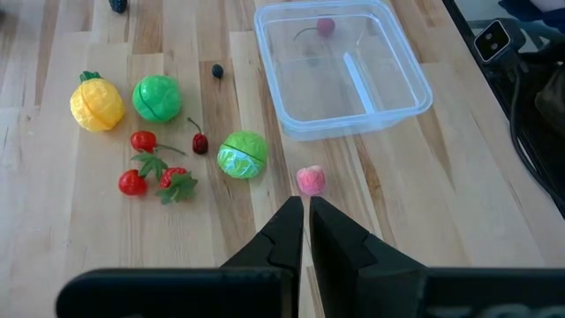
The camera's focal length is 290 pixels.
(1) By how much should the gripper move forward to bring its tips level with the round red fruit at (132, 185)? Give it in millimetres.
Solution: 162 mm
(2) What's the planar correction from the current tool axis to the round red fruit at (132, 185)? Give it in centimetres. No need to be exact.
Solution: left: 16 cm / down: 6 cm
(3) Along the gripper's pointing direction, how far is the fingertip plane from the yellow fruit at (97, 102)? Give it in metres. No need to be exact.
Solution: 0.19 m
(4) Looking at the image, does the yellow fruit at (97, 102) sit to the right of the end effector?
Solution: no
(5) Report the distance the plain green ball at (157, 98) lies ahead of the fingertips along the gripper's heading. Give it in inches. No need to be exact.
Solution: 8 in
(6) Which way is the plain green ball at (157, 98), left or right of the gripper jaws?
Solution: left
